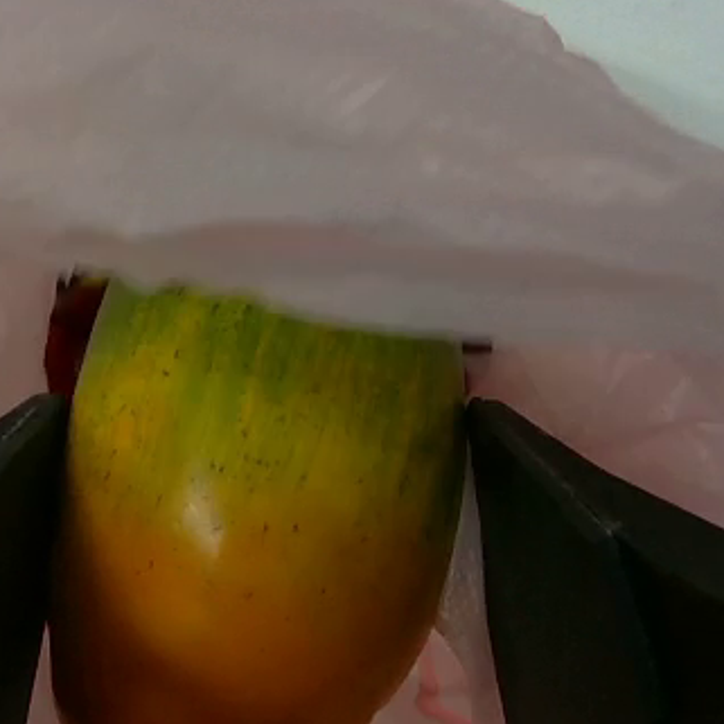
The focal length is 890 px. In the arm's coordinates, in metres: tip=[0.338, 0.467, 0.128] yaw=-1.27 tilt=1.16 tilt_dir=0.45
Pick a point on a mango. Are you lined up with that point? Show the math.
Mango: at (251, 587)
Where the gripper would land if lowered straight down: (265, 416)
Error right in the image ≈ 0.011 m
Error up in the image ≈ -0.026 m
Image right, in the arm's axes = (cos(yaw), sin(yaw)) = (cos(-1.27), sin(-1.27)) = (0.296, -0.955)
Image up, in the arm's axes = (-sin(yaw), cos(yaw)) = (0.955, 0.296)
Move = error right * image right + error up * image up = 0.011 * (0.296, -0.955) + (-0.026) * (0.955, 0.296) = (-0.022, -0.018) m
Target = tip + move = (0.338, 0.467) + (-0.022, -0.018) = (0.316, 0.449) m
Length of the move = sqrt((-0.022)^2 + (-0.018)^2) = 0.028 m
Lined up (within 0.02 m)? 0.028 >= 0.02, so no
